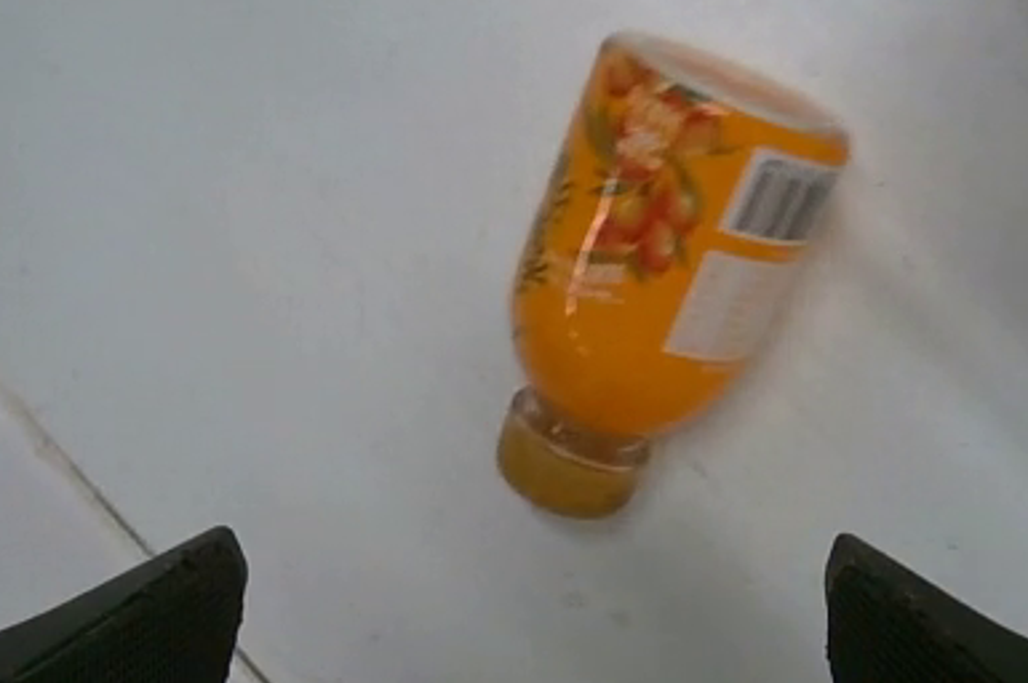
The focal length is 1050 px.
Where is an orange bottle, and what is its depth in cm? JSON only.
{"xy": [695, 169], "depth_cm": 22.2}
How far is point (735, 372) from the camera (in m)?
0.259
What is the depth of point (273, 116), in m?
0.322
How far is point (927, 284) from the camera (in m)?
0.283
